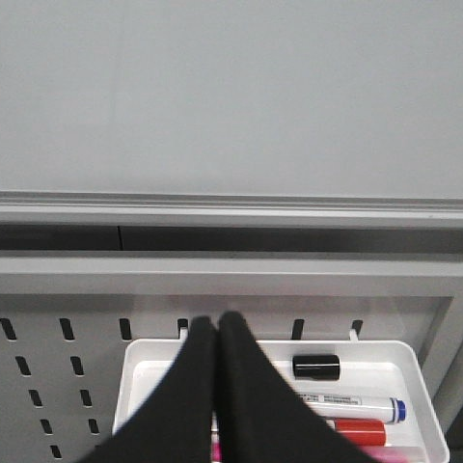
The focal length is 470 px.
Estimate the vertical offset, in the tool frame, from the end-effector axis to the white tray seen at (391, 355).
14.0 cm down.
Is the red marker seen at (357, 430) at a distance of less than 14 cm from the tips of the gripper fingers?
No.
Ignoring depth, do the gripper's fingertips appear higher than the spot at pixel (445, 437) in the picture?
Yes.
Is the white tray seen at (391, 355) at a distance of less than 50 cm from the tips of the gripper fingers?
Yes.
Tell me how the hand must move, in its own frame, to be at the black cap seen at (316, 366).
7.1 cm right / 14.5 cm down / 18.1 cm forward.
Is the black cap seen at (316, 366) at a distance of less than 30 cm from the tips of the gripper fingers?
Yes.
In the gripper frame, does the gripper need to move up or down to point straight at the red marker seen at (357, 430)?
Down.
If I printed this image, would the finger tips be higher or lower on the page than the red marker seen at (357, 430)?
Higher.
